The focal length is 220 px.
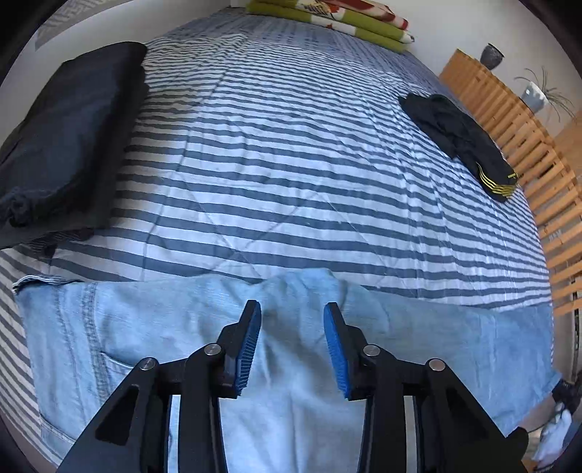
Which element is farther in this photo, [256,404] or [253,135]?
[253,135]

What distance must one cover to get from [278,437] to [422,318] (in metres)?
0.172

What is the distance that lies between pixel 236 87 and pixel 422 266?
0.382 m

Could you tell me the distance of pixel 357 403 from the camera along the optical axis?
144 mm

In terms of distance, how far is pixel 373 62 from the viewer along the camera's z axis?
0.544 m

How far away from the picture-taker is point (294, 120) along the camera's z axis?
276mm

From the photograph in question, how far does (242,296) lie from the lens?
0.167 meters

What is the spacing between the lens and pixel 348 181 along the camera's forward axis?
24.8 cm

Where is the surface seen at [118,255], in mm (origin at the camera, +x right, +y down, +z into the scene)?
(-164, 9, 166)

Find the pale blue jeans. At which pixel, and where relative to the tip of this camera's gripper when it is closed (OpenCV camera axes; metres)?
[145, 334], offset (-0.114, 0.034, 0.007)

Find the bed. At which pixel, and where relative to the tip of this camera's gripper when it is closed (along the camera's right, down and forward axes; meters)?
(291,163), offset (0.000, -0.128, 0.110)

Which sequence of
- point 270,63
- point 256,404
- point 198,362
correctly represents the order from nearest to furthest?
point 198,362, point 256,404, point 270,63

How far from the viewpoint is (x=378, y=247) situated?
0.220 metres

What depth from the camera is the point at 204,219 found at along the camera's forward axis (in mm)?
196

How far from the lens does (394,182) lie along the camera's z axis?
0.872 feet

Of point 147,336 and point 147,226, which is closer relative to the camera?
point 147,336

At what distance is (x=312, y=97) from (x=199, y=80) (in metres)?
0.204

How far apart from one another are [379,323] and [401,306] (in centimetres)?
3.0

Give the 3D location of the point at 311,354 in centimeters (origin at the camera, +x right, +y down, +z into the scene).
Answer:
(1.5, 8.2, 15.6)
